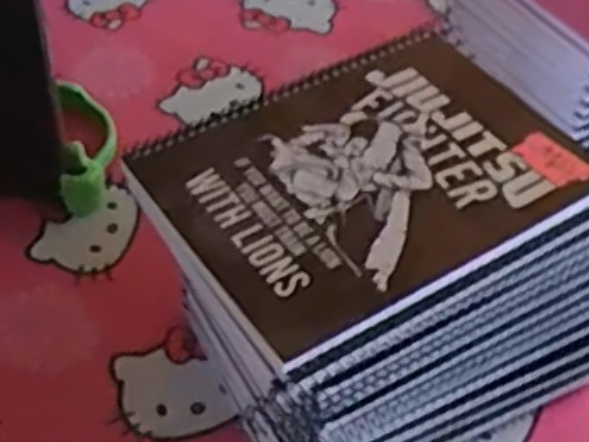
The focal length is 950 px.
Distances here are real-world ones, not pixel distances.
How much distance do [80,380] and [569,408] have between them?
0.923 ft

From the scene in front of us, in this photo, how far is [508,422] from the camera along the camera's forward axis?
1.736 feet

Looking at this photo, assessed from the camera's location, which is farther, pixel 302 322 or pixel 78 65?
pixel 78 65

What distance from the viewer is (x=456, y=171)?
0.466 metres

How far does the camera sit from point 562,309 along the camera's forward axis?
0.494m

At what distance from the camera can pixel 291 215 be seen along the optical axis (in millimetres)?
446

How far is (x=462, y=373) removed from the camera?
1.581 feet

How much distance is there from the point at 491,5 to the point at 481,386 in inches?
11.31

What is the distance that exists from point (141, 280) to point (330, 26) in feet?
1.024

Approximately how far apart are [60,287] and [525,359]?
0.286 m

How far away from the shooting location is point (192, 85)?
0.746m

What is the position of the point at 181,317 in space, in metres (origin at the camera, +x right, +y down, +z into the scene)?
(-0.069, 0.059, 0.580)

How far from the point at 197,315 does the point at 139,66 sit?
0.295 metres

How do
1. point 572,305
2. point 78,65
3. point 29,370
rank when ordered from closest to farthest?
point 572,305, point 29,370, point 78,65

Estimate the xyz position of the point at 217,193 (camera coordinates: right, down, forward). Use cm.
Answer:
(-3.7, -1.3, 45.0)

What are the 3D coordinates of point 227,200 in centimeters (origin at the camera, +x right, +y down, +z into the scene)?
(-3.2, -1.0, 44.9)

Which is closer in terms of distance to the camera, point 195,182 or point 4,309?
point 195,182

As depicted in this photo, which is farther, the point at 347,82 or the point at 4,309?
the point at 4,309

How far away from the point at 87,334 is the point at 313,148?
7.71 inches

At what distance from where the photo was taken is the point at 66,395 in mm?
545

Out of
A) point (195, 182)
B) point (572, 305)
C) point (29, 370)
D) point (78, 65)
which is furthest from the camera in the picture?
point (78, 65)

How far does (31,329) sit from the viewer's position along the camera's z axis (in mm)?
569

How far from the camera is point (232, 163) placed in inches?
18.24
